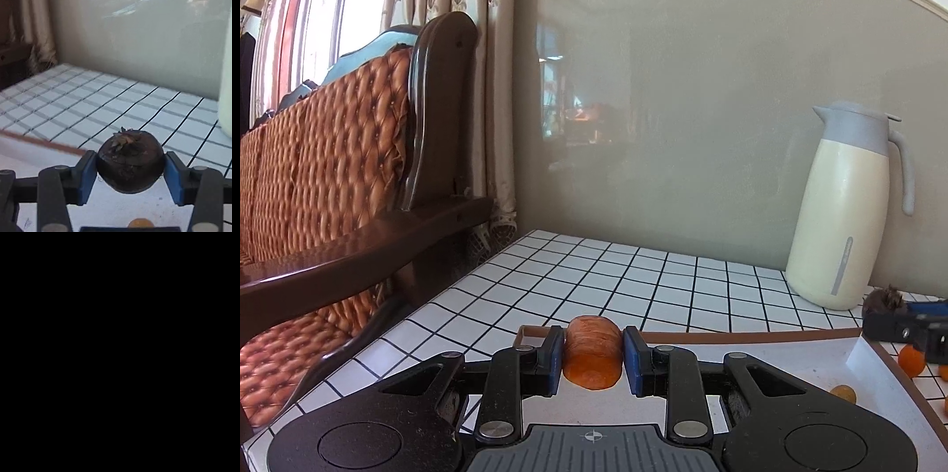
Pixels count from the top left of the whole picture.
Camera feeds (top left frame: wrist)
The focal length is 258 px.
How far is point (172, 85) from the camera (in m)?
0.536
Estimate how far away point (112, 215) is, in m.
0.241
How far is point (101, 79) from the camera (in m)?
0.552
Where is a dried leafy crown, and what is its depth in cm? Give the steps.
Pixel: (125, 141)
Edges: (112, 138), (139, 145)
Apparent size = √((139 - 112)² + (145 - 138)²) = 28 px
Physical size ≈ 1.6 cm
Distance = focal length × physical size / apparent size = 258 × 1.6 / 28 = 14.7 cm
